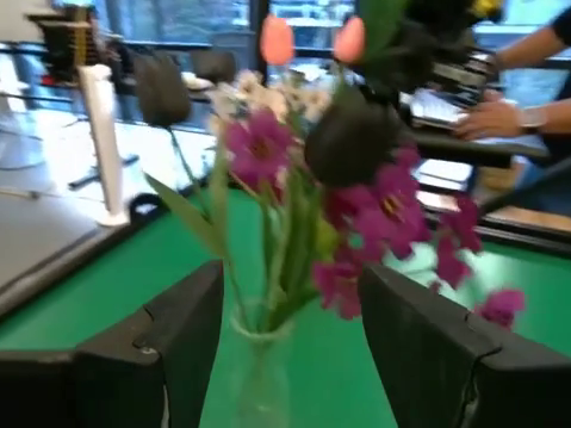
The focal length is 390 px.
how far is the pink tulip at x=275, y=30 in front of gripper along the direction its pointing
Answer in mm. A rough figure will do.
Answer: 352
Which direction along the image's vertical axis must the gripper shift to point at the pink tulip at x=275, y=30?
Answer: up
